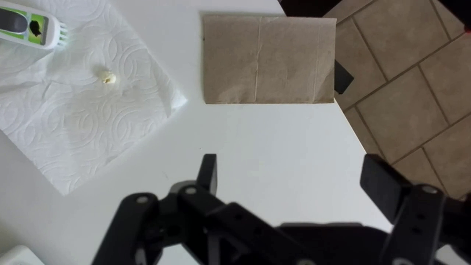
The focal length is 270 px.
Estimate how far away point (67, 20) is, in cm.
31.1
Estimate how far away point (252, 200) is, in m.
0.355
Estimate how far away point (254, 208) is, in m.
0.357
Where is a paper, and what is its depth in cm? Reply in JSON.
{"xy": [270, 53], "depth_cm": 33.4}
